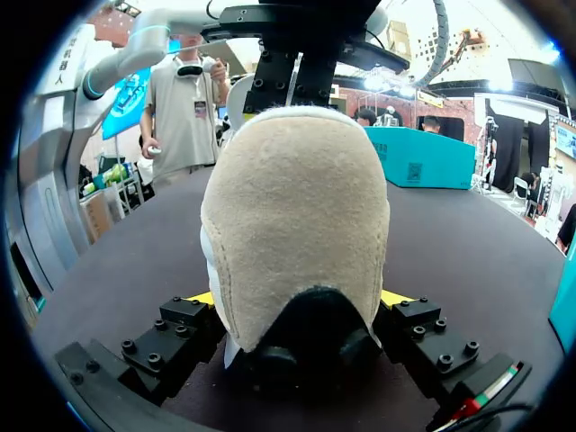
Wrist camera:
Distance of the surface at x=239, y=65 from the lens? Give it in centimeters.
485.8
Guess how far the surface at x=418, y=88 is from the lens. Give it in centimeters.
419.4
For this image, is the camera closer to the surface at x=176, y=238 or not, when compared with the surface at x=163, y=224?
yes
